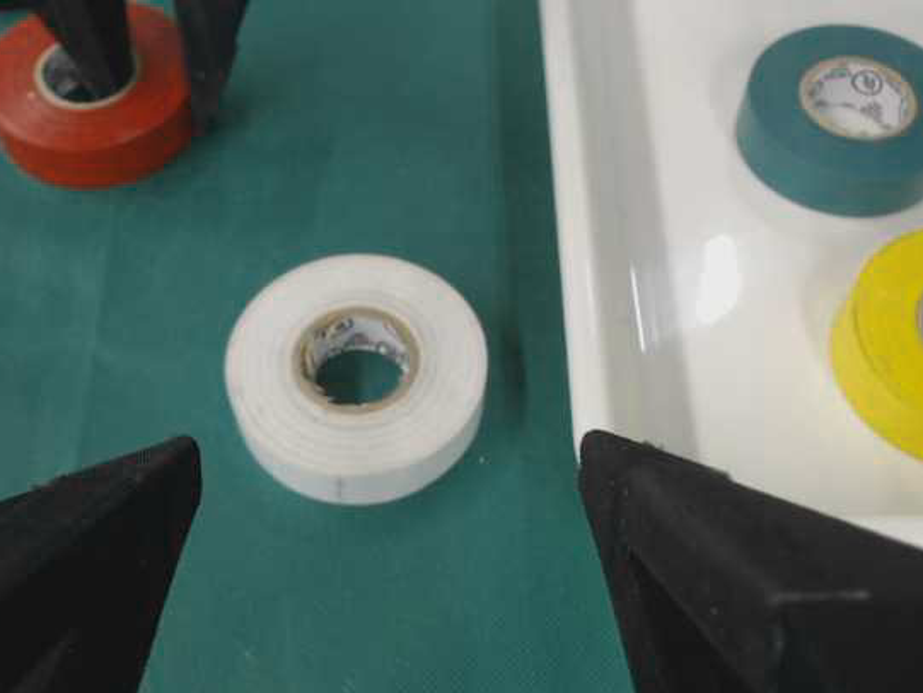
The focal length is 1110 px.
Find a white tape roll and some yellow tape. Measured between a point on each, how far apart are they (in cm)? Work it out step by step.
White tape roll: at (338, 453), depth: about 30.2 cm
Yellow tape: at (896, 383), depth: about 30.9 cm
Offset in the image plane: about 15.7 cm
Depth offset = 30.9 - 30.2 = 0.7 cm
Total distance = sqrt(offset in the image plane^2 + depth offset^2) = sqrt(15.7^2 + 0.7^2) = 15.7 cm
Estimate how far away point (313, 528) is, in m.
0.311
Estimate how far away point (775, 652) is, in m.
0.088
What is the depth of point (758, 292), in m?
0.349
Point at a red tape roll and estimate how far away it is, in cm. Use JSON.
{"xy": [104, 144], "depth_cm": 36.0}
